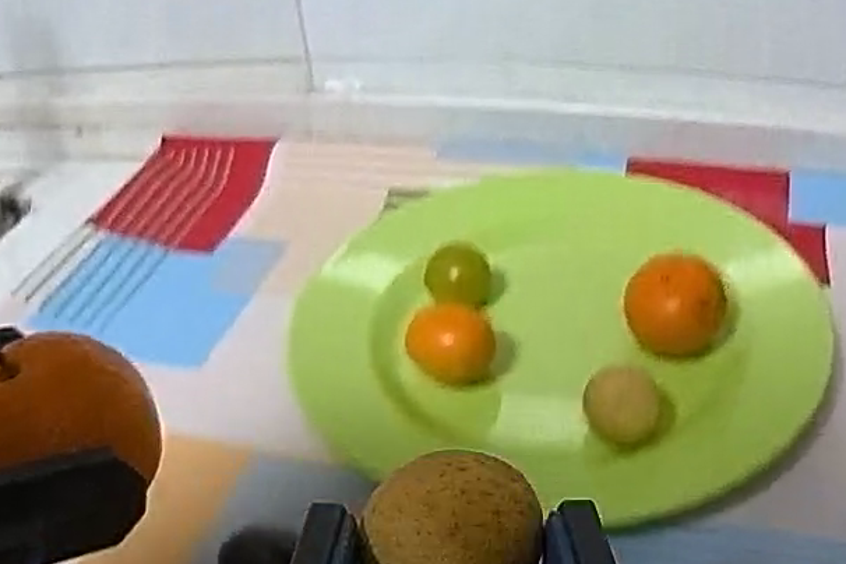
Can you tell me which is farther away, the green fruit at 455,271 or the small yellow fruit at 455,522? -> The green fruit.
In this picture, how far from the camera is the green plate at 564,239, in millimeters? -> 397 mm.
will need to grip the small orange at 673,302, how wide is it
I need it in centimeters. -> 4.0 cm.
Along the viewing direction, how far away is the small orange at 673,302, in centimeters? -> 31.4 cm.
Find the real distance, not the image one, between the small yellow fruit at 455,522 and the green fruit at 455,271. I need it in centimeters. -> 25.0 cm.
